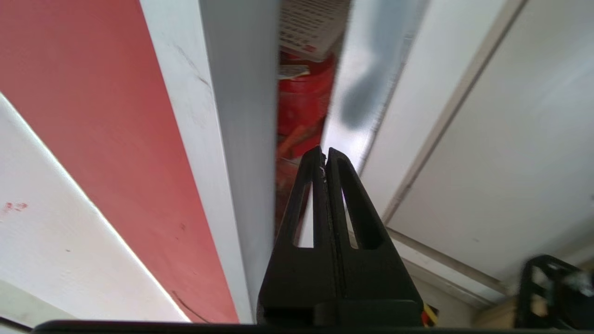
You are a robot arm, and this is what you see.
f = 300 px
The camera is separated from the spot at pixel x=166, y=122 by 0.144m.
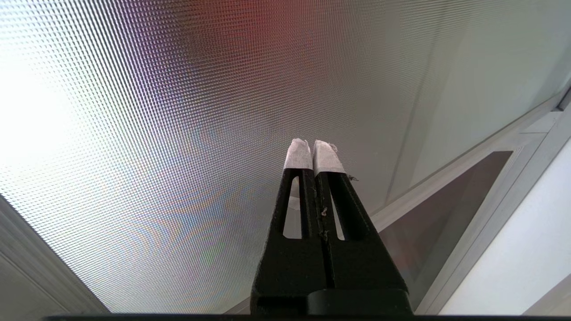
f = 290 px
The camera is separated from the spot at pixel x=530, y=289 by 0.526m.
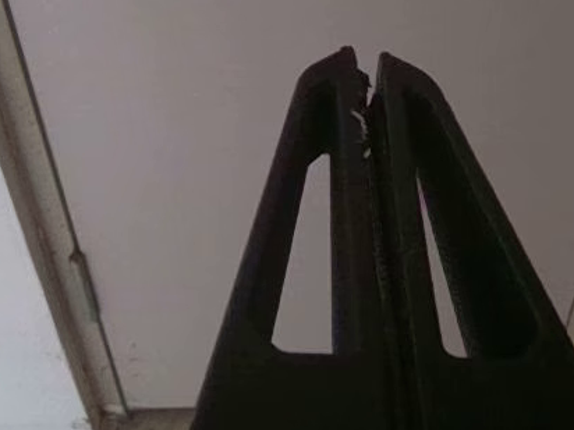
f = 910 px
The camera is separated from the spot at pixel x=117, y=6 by 0.679m.
